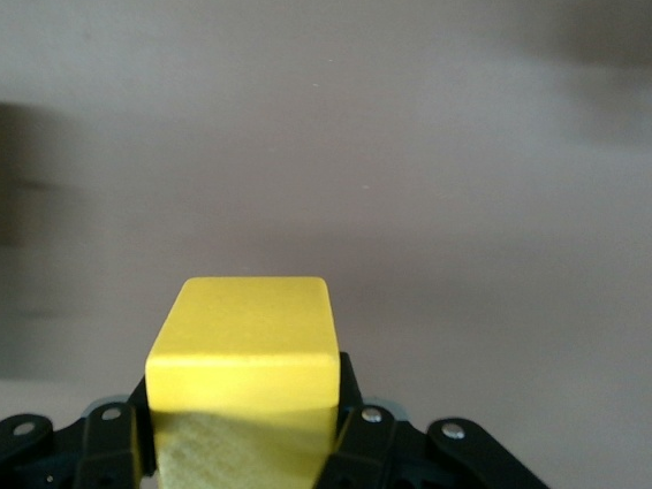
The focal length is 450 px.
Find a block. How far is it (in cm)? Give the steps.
Position in the image: (243, 363)
Endpoints: (146, 383), (338, 383)
Span in the image = 338 - 146 = 192 px
Actual span ≈ 4.9 cm
Distance = focal length · actual span / span in the image = 450 · 4.9 / 192 = 11.5 cm
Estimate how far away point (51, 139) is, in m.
0.532
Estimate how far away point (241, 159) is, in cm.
55.8
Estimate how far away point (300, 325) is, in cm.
12.4
